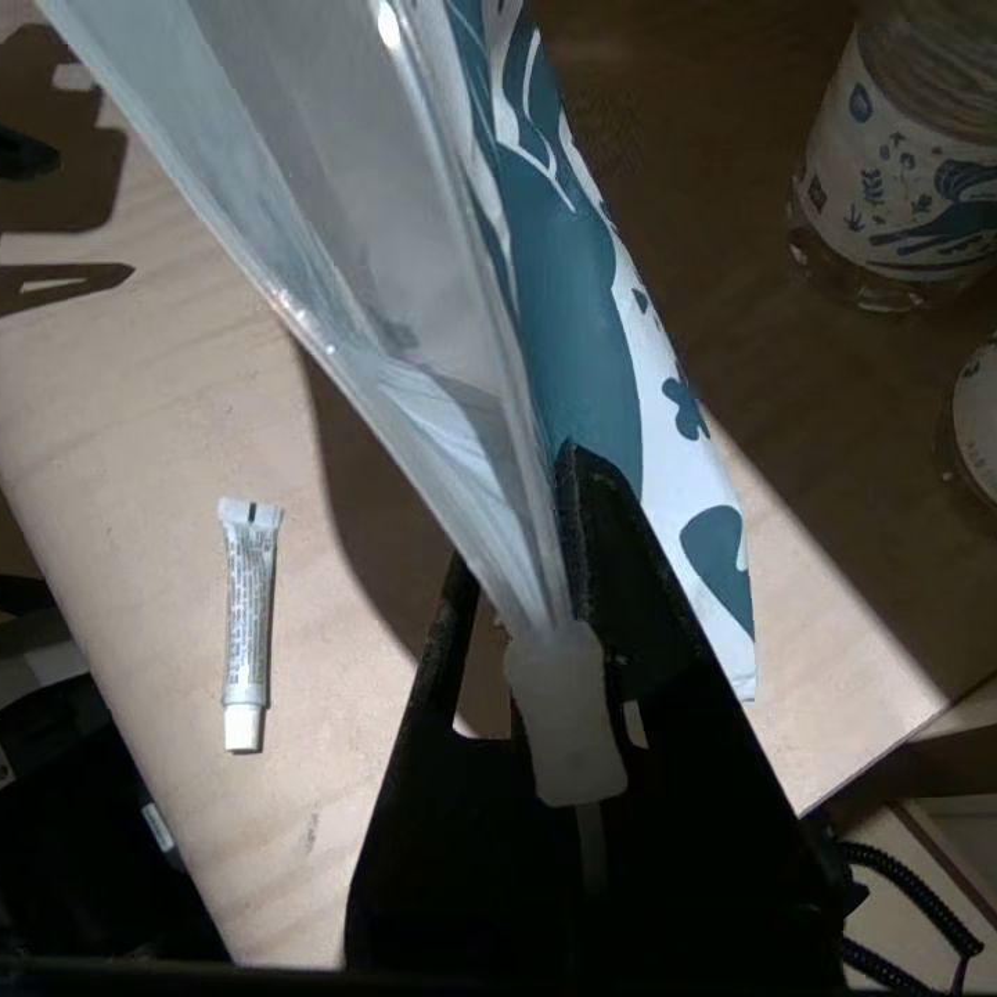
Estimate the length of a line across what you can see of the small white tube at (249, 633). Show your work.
Actual span ≈ 7.5 cm
Endpoints: (249, 501), (249, 752)
Span in the image = 752 - 501 = 251 px
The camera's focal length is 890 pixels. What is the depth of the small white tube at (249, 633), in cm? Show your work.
Distance from the camera = focal length · actual span / span in the image = 890 · 7.5 / 251 = 26.6 cm
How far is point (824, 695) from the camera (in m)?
0.25
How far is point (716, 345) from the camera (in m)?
0.29
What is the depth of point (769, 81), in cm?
32.9
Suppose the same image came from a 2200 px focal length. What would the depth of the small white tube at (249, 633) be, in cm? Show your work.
Distance from the camera = focal length · actual span / span in the image = 2200 · 7.5 / 251 = 65.7 cm
